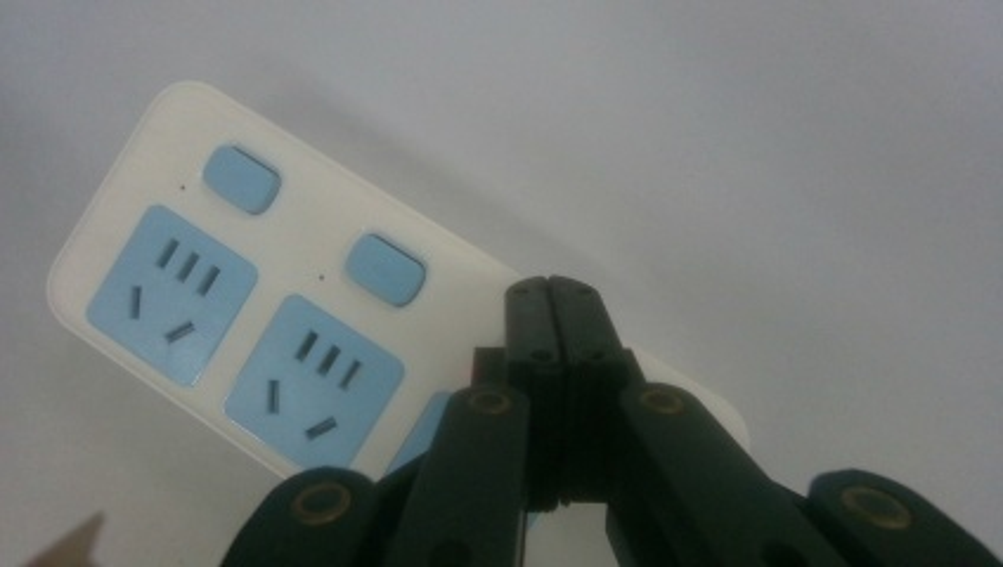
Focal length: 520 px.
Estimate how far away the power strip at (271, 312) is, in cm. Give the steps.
Actual size ≈ 6.9 cm
Opposite edges: (206, 421), (355, 175)
Apparent size = √((355 - 206)² + (421 - 175)²) = 288 px
Depth = focal length · actual size / apparent size = 520 · 6.9 / 288 = 12.5 cm
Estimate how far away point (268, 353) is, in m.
0.121
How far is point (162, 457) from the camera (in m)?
0.153
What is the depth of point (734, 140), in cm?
14.3
